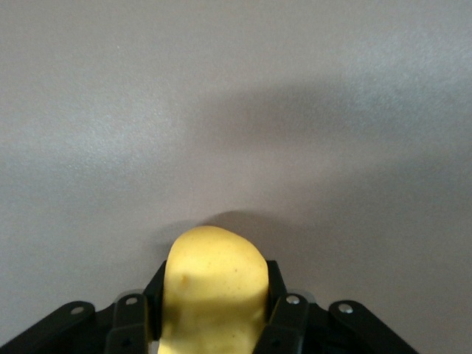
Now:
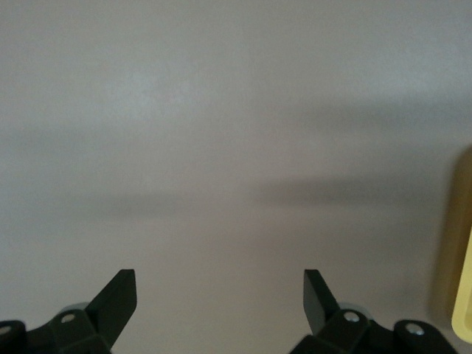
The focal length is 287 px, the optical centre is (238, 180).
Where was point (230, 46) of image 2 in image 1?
[88, 25]
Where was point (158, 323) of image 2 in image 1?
out of view
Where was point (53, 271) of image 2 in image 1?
out of view
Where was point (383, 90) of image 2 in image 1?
[446, 76]
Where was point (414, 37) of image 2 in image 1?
out of view
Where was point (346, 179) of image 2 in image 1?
[390, 278]
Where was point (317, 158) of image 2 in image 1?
[320, 242]
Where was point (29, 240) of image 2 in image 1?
out of view
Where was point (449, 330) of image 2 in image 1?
out of view
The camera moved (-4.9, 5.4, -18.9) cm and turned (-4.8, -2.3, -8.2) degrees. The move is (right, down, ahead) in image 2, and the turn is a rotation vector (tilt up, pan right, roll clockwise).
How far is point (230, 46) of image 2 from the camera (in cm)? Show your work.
In image 1: (88, 25)
Lens distortion: small
Corrected for the turn = (88, 25) rotated by (4.8, 2.3, 8.2) degrees = (121, -24)
Parallax in x = 121 - 230 = -109 px
Pixels from centre = 121 - 238 = -117 px
Depth = (focal length * move right - pixels from centre * move ahead) / parallax = (287 * (-4.9) - (-117) * (-18.9)) / (-109) = (-1406.3 - 2211.3) / (-109) = -3617.6 / (-109) = 33.2 cm
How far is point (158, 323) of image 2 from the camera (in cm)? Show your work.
In image 1: out of view, so can't triangulate
Estimated depth: about 43.1 cm
